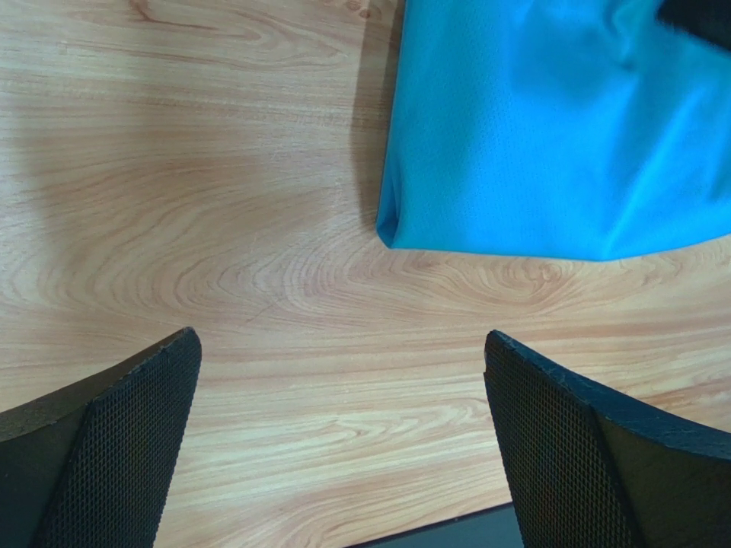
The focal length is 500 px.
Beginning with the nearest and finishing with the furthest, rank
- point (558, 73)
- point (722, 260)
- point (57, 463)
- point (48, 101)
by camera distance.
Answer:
point (57, 463)
point (48, 101)
point (558, 73)
point (722, 260)

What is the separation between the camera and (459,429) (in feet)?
0.931

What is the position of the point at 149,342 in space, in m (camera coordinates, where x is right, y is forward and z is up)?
(-0.083, 0.186, -0.027)

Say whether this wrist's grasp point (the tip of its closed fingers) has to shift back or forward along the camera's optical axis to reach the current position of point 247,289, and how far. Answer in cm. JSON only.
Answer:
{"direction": "forward", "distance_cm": 4.8}

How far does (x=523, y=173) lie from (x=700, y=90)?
0.326 ft

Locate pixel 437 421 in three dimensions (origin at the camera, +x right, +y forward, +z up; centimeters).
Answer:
(3.9, 27.4, -8.1)

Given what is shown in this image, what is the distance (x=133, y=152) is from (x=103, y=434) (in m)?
0.105

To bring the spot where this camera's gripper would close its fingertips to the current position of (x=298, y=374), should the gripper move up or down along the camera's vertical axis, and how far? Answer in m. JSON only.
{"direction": "down", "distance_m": 0.025}

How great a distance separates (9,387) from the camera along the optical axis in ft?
0.555

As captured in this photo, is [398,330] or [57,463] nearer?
[57,463]

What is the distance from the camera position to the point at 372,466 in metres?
0.264

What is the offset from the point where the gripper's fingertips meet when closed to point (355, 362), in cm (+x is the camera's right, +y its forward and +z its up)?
(0.3, 8.5, -2.2)

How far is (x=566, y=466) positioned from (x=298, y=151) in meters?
0.138

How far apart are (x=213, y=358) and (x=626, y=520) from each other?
161 millimetres

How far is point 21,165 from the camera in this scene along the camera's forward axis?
14.8 centimetres

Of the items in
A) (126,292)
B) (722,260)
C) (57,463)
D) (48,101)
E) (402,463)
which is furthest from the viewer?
(722,260)

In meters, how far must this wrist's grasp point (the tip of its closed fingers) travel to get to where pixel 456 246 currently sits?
0.075

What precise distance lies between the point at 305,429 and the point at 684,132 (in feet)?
0.732

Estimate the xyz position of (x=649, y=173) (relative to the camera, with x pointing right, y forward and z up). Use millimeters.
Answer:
(128, 228, 45)

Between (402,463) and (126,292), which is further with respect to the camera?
(402,463)

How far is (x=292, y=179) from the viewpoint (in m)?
0.188

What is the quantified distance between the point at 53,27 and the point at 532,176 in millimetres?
173

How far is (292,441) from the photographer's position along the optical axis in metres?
0.234

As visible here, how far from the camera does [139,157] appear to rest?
0.162m

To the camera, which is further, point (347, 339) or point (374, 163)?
point (347, 339)

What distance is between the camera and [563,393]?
98 millimetres

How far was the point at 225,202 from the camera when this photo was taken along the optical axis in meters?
0.180
